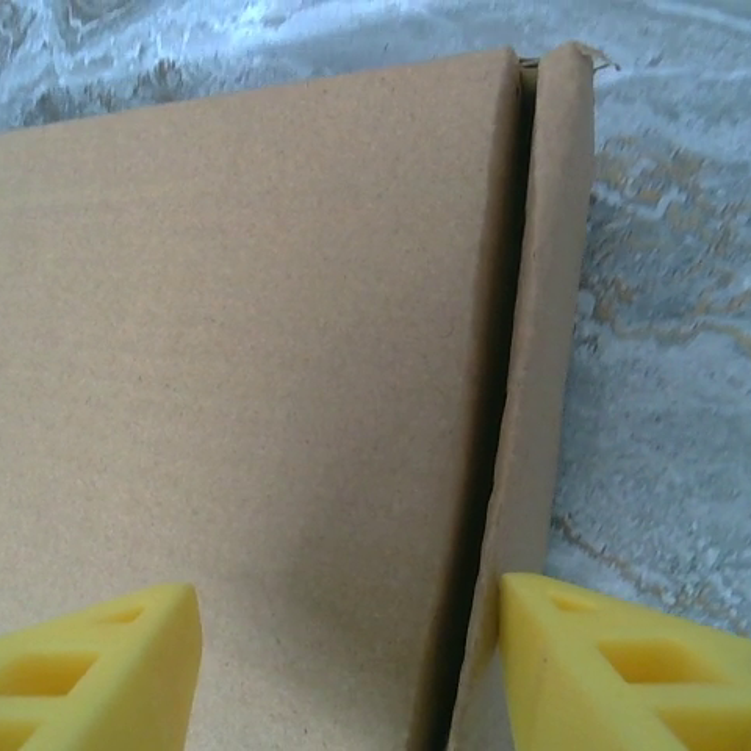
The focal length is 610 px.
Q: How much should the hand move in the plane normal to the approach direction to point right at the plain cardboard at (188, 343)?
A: left by 32 mm, up by 24 mm
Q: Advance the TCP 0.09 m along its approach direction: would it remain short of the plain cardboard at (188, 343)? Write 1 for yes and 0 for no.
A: 0
